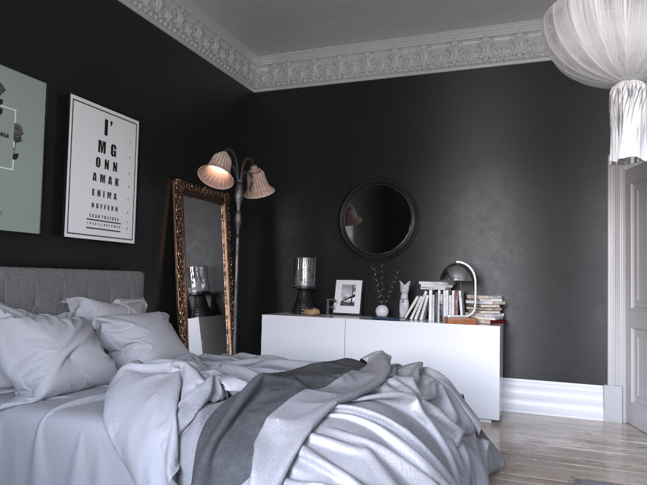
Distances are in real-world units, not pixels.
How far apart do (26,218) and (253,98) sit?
3677 mm

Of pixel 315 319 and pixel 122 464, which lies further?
pixel 315 319

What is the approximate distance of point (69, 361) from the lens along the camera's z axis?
3.17 m

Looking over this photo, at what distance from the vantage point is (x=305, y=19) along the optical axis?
571cm

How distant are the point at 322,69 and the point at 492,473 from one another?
183 inches

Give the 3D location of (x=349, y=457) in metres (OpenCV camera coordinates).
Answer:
(0.10, 0.80, 2.19)

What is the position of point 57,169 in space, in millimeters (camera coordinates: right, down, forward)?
(-1921, -607, 4042)

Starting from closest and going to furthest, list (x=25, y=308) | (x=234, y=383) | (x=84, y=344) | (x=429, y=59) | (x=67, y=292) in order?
(x=234, y=383) < (x=84, y=344) < (x=25, y=308) < (x=67, y=292) < (x=429, y=59)

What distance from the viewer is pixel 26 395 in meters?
2.99

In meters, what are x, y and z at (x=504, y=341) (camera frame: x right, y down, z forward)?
(1.83, 0.88, 5.65)

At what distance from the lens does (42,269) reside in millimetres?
3752

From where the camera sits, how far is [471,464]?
3.08 metres

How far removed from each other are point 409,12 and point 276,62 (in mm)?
1808

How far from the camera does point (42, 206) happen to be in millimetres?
3849

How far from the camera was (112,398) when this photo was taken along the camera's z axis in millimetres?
2725

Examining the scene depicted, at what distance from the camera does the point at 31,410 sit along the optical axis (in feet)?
9.29

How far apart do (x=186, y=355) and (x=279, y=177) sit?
3302 millimetres

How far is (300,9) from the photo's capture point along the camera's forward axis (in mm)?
5484

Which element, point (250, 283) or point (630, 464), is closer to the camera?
point (630, 464)

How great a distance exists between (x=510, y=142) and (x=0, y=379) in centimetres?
490

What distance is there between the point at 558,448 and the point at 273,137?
175 inches

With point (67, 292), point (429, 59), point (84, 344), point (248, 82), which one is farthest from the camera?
point (248, 82)
